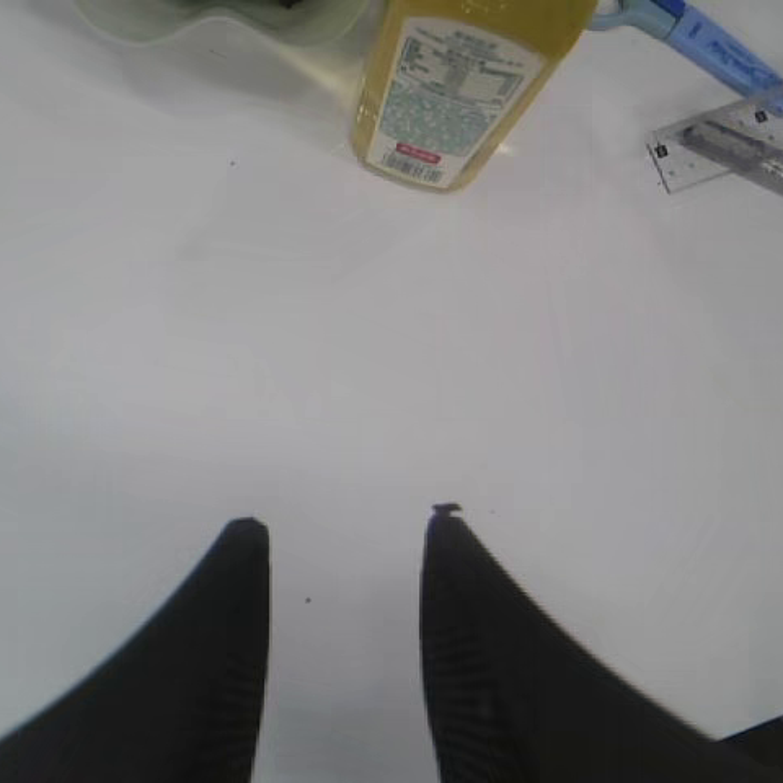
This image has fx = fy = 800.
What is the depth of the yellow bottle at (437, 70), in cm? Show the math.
True size ≈ 5.4 cm
Edges: (372, 49), (530, 101)
Apparent size = √((530 − 372)² + (101 − 49)²) = 166 px
Depth = focal length × true size / apparent size = 800 × 5.4 / 166 = 26.0 cm
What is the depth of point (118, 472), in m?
0.325
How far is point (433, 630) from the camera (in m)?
0.108
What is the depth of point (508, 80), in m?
0.247
